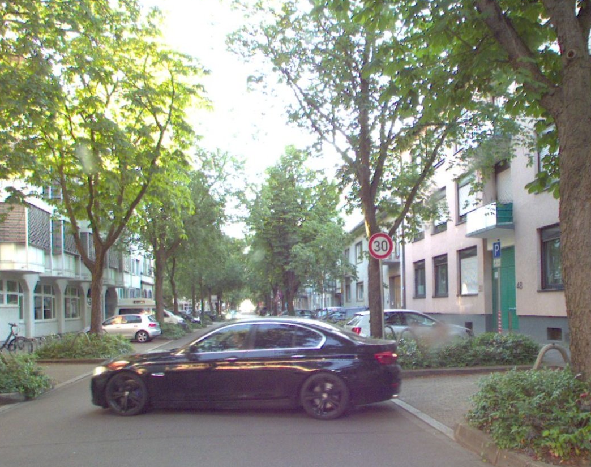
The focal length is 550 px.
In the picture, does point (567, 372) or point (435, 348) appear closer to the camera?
point (567, 372)

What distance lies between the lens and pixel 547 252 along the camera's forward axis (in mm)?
16999

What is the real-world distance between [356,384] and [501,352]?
6.25 meters

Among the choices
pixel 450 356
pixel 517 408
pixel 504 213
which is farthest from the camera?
pixel 504 213

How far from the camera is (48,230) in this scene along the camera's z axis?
26923mm

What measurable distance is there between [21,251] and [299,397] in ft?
68.2

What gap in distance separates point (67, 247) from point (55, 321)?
4.87m

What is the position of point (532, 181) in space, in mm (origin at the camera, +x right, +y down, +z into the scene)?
(3138, -645, 7379)

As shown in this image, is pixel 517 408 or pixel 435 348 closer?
pixel 517 408

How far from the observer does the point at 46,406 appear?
9214mm

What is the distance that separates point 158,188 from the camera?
54.2 feet

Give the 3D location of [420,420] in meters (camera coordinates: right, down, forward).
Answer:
(1.70, 2.51, 7.16)

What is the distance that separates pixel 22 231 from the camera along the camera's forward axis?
24147mm

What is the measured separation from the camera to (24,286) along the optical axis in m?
27.0

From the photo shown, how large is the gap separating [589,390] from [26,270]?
79.4 ft

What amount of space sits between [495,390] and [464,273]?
59.7ft

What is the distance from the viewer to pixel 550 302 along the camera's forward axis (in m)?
16.1

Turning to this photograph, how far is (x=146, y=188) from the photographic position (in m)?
17.5

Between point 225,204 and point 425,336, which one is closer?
point 425,336

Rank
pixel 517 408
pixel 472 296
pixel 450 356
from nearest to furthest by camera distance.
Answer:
pixel 517 408, pixel 450 356, pixel 472 296

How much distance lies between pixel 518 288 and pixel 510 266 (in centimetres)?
145

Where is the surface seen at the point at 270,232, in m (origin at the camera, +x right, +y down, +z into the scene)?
(-1.73, 0.10, 39.12)

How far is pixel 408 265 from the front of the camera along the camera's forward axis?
30779 mm
